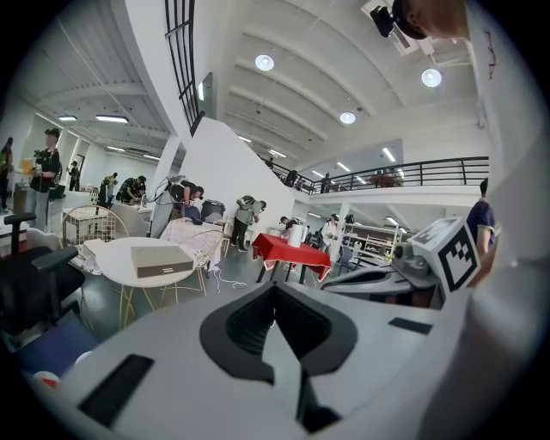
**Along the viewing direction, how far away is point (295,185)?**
6.58 m.

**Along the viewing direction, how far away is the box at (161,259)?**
0.41 m.

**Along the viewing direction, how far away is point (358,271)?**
0.17 m.

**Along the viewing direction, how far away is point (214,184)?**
3.51 m.

